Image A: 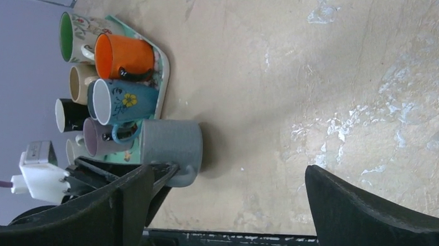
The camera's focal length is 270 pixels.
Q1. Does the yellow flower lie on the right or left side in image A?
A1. left

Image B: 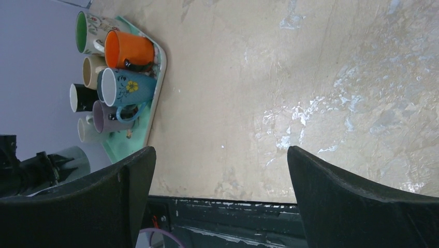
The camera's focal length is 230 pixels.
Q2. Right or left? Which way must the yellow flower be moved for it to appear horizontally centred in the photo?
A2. right

